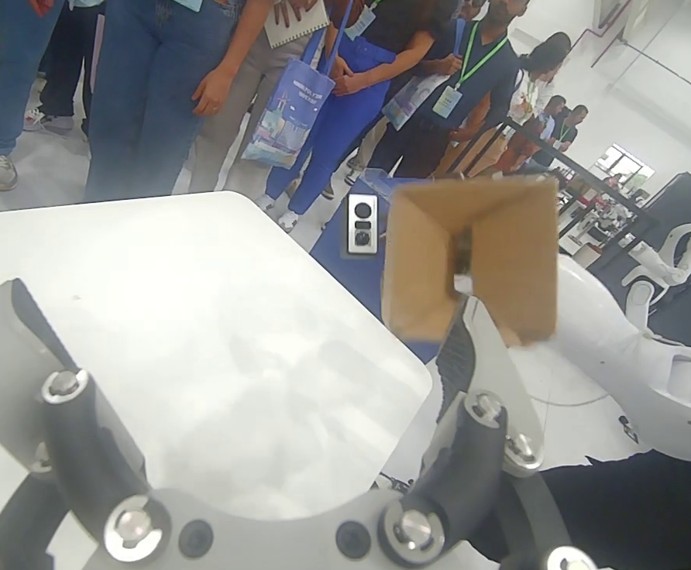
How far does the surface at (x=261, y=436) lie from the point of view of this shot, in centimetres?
43.9 centimetres or so.
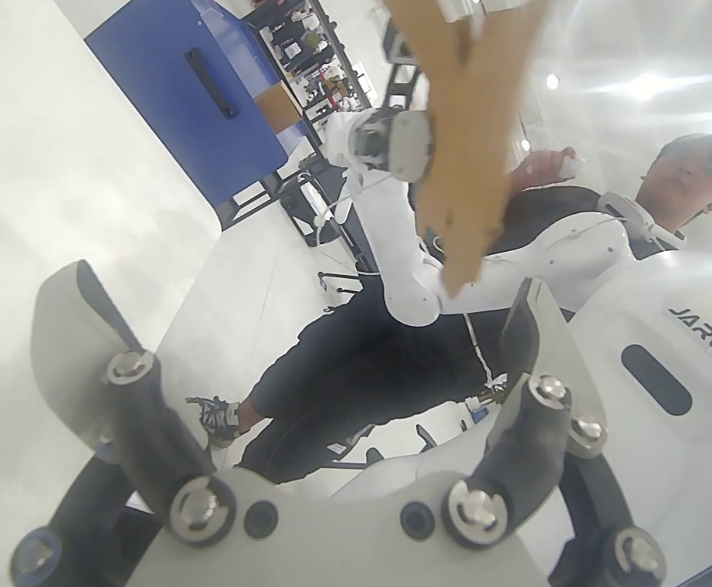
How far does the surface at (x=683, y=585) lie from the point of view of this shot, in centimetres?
28.7 centimetres or so.
